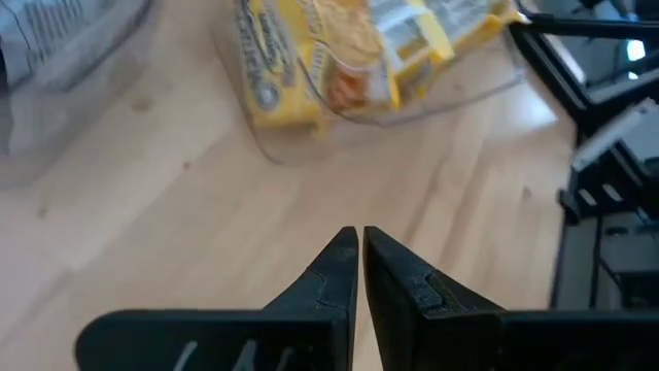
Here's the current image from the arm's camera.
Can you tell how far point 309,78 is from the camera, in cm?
Around 24 cm.
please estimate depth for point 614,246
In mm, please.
Roughly 2431 mm.
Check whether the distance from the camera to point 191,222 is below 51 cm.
yes
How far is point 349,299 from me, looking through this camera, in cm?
Close to 6 cm.
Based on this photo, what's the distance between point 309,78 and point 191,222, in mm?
Close to 131 mm.
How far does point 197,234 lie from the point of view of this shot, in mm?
The camera is 228 mm from point 197,234.
